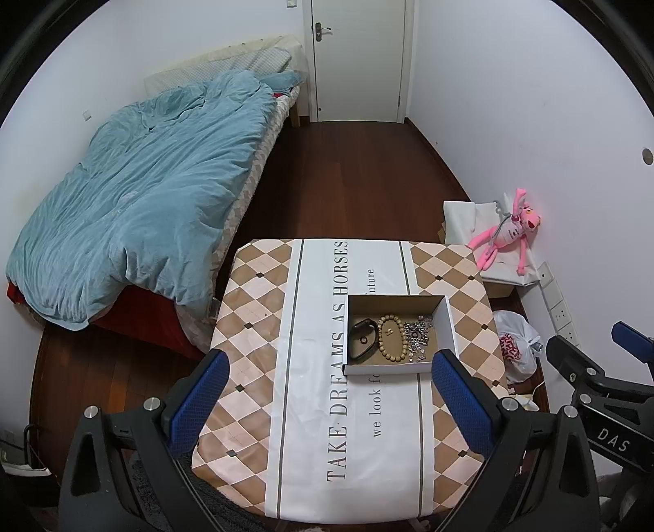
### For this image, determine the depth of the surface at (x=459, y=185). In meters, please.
It's roughly 1.344 meters from the lens.

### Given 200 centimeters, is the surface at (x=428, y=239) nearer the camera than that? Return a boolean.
true

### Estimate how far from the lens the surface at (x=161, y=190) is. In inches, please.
The surface at (x=161, y=190) sits about 18.3 inches away.

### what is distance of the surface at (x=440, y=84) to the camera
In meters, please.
Maybe 1.236 meters.

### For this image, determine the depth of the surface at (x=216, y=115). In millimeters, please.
908 millimeters.

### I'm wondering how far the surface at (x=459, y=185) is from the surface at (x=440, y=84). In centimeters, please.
The distance is about 77.8 centimeters.

